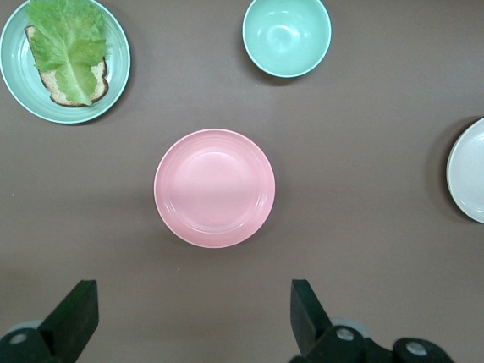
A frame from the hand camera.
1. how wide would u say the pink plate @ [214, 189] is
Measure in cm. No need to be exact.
20 cm
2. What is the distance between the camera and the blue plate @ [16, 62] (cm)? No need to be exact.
51 cm
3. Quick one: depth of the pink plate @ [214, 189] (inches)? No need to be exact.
22 in
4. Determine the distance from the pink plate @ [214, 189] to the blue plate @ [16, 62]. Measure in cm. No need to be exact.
38 cm
